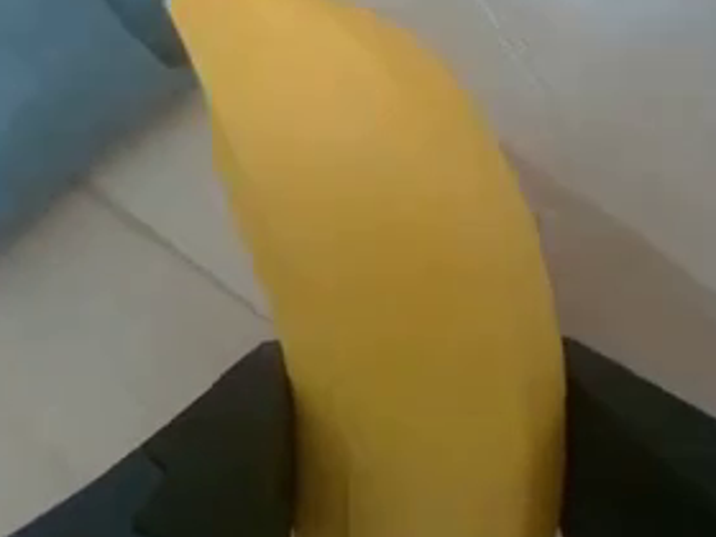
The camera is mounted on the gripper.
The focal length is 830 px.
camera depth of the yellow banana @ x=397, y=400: 3.3 inches
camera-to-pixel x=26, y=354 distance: 5.8 inches
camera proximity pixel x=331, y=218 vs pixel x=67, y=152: pixel x=331, y=218
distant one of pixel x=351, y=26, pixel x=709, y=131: pixel x=709, y=131
